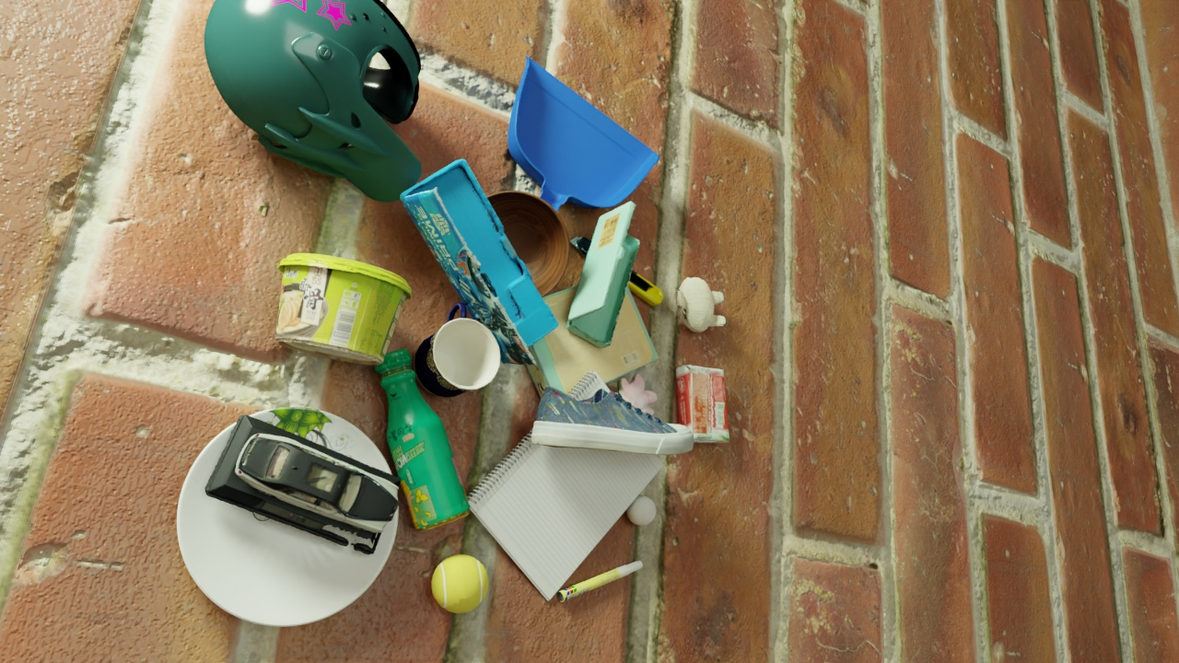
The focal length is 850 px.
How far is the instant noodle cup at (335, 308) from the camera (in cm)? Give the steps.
Opposite edges: (278, 263), (410, 297)
Real size parallel to the image plane: about 15.2 cm
Size in the image = sqrt((410 - 278)^2 + (297 - 263)^2) = 136 px
Distance from the camera = focal length * real size / size in the image = 850 * 15.2 / 136 = 95.0 cm
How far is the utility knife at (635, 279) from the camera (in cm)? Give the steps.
Opposite edges: (570, 239), (661, 302)
Real size parallel to the image plane: about 16.4 cm
Size in the image = sqrt((661 - 570)^2 + (302 - 239)^2) = 111 px
Distance from the camera = focal length * real size / size in the image = 850 * 16.4 / 111 = 125.6 cm
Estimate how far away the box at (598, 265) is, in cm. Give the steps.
Opposite edges: (627, 201), (587, 342)
Real size parallel to the image plane: about 19.8 cm
Size in the image = sqrt((627 - 587)^2 + (342 - 201)^2) = 147 px
Distance from the camera = focal length * real size / size in the image = 850 * 19.8 / 147 = 114.5 cm
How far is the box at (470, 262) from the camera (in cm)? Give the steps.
Opposite edges: (428, 176), (535, 361)
Real size parallel to the image plane: about 25.5 cm
Size in the image = sqrt((535 - 428)^2 + (361 - 176)^2) = 214 px
Distance from the camera = focal length * real size / size in the image = 850 * 25.5 / 214 = 101.3 cm
